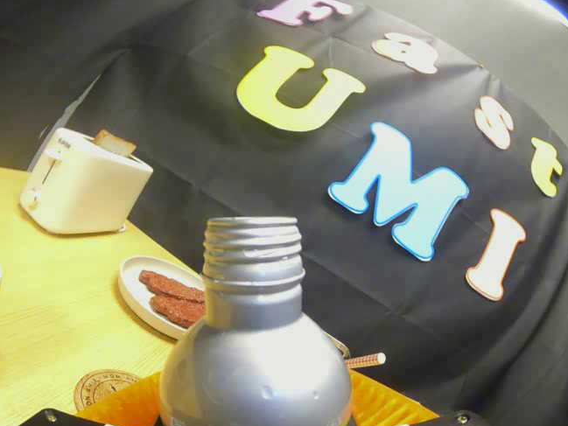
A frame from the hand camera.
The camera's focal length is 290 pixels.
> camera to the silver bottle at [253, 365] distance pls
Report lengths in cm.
6.5cm
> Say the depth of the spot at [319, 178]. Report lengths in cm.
71.2cm
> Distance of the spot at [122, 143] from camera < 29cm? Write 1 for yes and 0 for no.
0
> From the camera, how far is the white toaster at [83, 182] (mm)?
338mm
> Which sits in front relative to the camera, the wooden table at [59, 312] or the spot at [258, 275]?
the spot at [258, 275]
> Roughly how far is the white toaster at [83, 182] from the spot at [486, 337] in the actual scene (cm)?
108.0cm
